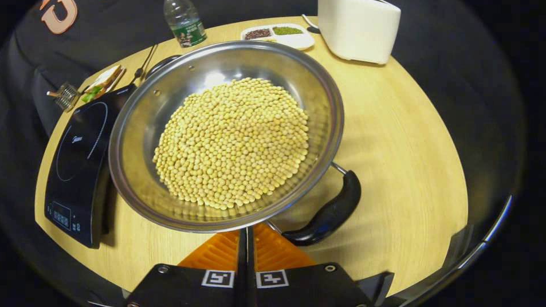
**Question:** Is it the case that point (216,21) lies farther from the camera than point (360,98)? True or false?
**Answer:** True

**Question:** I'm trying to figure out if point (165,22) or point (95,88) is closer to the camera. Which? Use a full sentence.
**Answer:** When point (165,22) and point (95,88) are compared by distance to the camera, the closer is point (95,88).

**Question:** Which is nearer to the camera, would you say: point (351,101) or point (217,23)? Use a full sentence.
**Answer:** Of point (351,101) and point (217,23), nearest the camera position is point (351,101).

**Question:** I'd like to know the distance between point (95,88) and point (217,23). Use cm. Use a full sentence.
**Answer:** Point (217,23) lies at a distance from point (95,88) of about 49.8 centimetres.

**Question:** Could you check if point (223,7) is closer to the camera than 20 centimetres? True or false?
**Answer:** False

